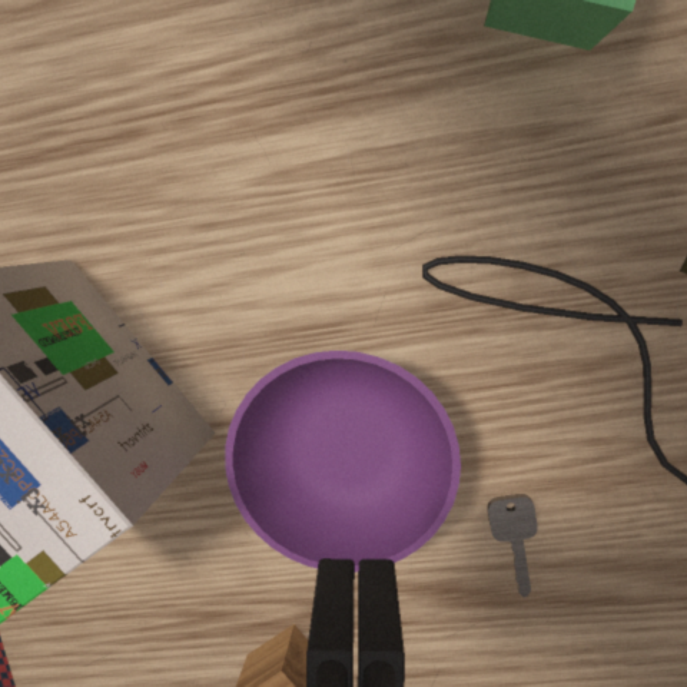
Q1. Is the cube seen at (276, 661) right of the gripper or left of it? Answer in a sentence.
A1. In this image, the cube seen at (276, 661) sits on the gripper's left.

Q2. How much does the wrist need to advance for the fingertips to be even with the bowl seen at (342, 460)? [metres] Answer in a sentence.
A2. The along-axis distance from the fingertips to the bowl seen at (342, 460) works out to 0.101 m.

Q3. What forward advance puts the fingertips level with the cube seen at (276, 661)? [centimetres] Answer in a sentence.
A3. In the pointing direction, the distance still to close between the jaws and the cube seen at (276, 661) is 8.9 cm.

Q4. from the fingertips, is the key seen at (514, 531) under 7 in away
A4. Yes

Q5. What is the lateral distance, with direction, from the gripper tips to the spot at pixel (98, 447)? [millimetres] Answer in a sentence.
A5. The lateral move that lines the hand up with the spot at pixel (98, 447) is 80 mm left.

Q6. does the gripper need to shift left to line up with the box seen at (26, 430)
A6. Yes

